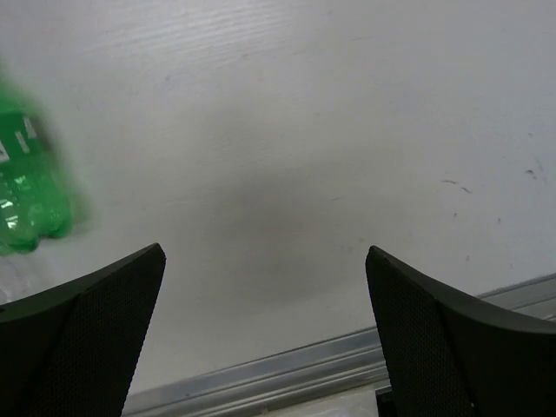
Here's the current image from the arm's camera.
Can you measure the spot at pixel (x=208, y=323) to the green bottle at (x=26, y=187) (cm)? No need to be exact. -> 20
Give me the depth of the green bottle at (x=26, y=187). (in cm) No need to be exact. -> 25
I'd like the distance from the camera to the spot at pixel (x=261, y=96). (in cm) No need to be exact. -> 28
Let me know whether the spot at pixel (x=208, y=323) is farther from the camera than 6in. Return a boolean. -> true
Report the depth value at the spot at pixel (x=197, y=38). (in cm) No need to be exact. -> 26
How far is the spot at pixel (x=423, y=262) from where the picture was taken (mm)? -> 357
